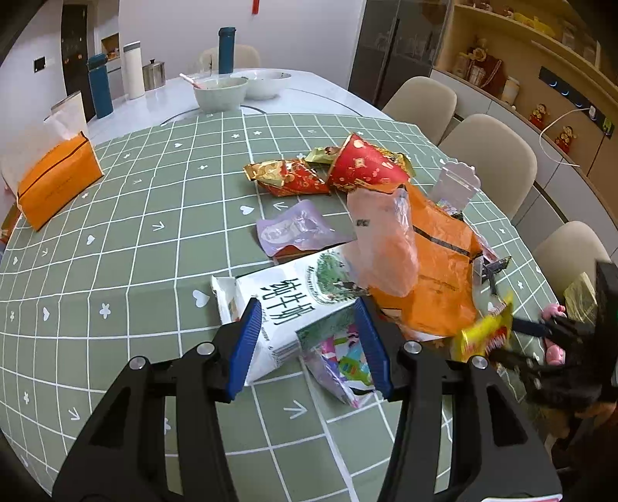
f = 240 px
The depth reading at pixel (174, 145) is 32.4 cm.
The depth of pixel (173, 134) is 34.6 cm.
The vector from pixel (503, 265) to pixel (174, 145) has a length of 51.3 cm.
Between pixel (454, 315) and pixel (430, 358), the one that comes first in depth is pixel (430, 358).
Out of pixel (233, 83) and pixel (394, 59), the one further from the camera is pixel (394, 59).
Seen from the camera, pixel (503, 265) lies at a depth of 22.1 cm.
